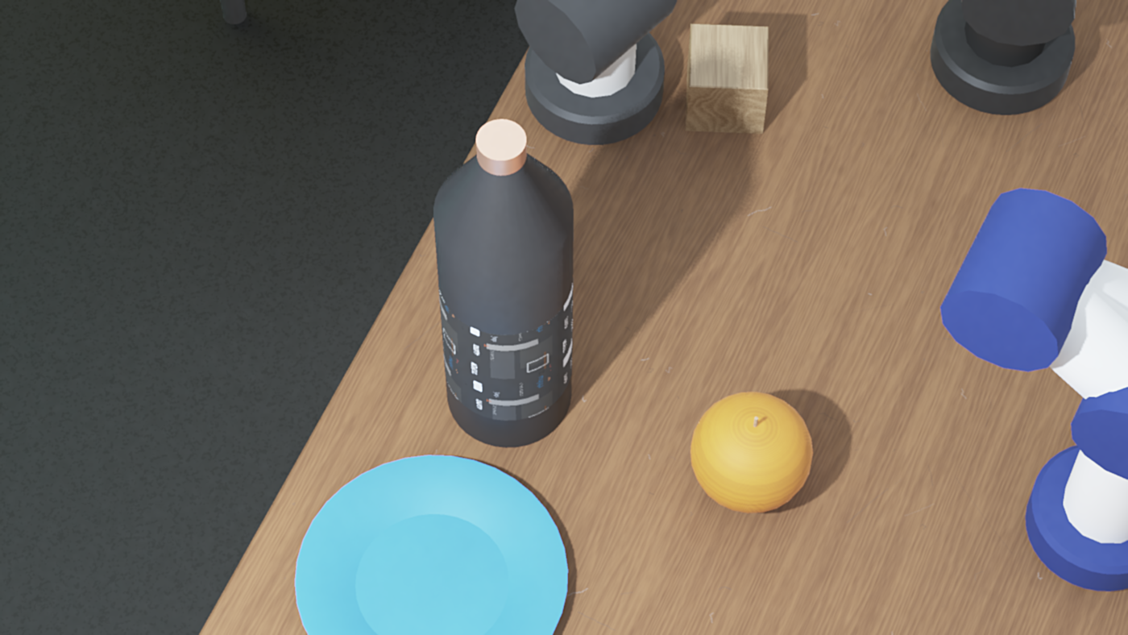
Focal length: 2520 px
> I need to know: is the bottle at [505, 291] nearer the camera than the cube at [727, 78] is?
Yes
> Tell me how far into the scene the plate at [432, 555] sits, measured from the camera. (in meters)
1.71 meters
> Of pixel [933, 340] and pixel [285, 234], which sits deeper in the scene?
Pixel [285, 234]
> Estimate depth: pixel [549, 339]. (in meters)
1.65 meters
